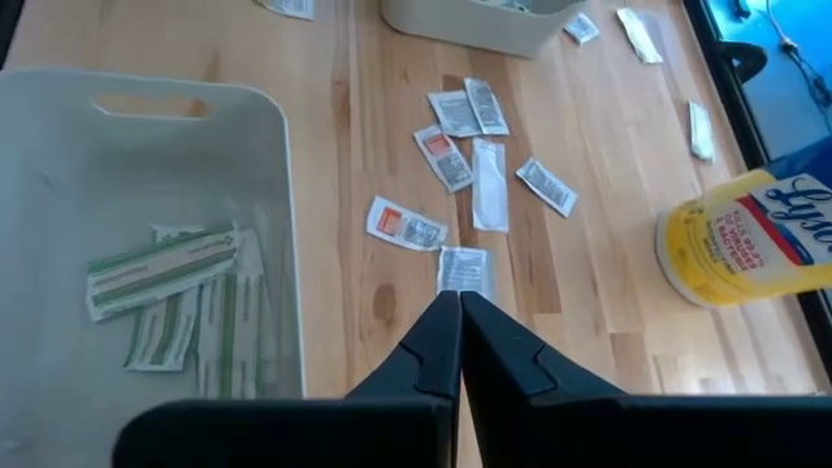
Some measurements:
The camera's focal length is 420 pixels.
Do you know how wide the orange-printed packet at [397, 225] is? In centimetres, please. 2.9
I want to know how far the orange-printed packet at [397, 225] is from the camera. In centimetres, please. 32.9
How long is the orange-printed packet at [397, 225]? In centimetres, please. 6.1
